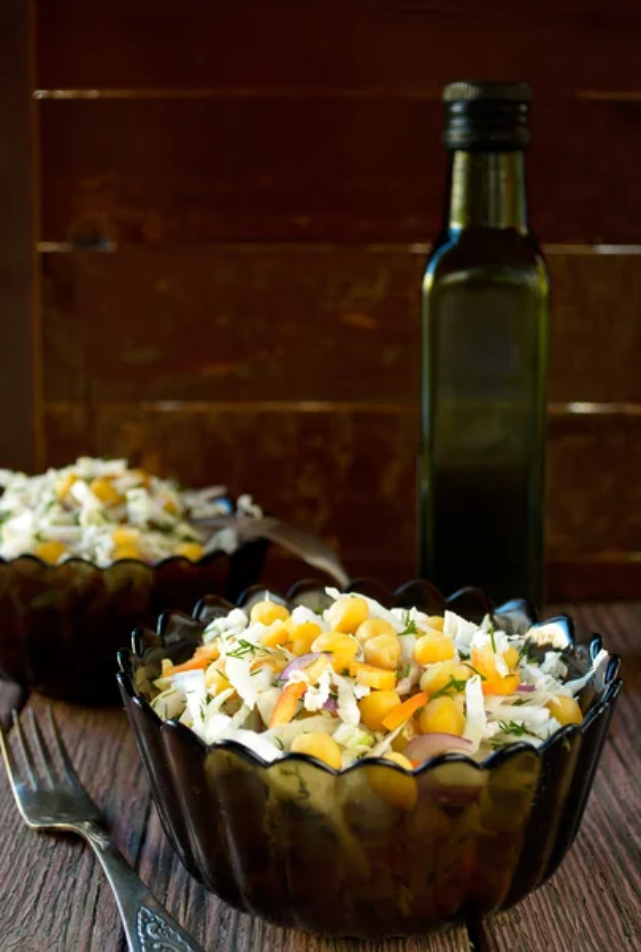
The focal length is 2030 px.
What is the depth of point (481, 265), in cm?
76.3
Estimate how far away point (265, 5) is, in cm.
97.2
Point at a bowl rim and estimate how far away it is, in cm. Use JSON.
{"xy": [387, 763], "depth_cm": 51.7}
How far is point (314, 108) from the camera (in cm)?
98.1
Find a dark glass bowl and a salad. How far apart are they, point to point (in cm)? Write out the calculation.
Dark glass bowl: at (365, 806), depth ~ 52.3 cm
Salad: at (368, 684), depth ~ 56.2 cm
Gap across the image ~ 2.8 cm
Depth gap = 56.2 - 52.3 = 3.9 cm
Distance = sqrt(gap across the image**2 + depth gap**2) = sqrt(2.8**2 + 3.9**2) = 4.8 cm
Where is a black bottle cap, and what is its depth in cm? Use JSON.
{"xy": [486, 116], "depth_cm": 74.0}
